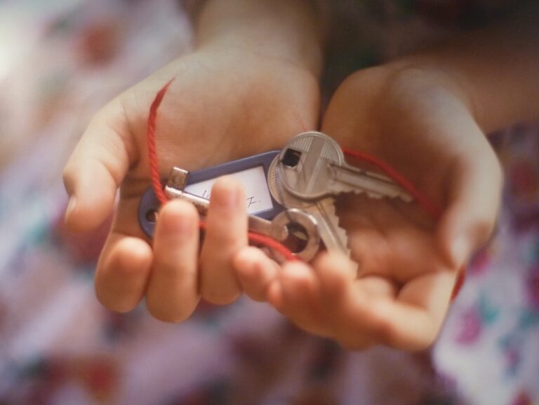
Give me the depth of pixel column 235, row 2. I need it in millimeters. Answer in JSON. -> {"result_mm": 339}
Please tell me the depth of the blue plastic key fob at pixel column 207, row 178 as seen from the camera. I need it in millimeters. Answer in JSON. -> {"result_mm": 278}
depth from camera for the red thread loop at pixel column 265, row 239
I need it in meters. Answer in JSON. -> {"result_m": 0.257}
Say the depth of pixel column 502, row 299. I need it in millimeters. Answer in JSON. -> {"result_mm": 299}
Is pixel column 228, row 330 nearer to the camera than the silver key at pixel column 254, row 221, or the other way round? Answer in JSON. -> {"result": "silver key at pixel column 254, row 221"}
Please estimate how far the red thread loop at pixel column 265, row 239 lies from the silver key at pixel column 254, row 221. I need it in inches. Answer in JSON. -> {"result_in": 0.3}
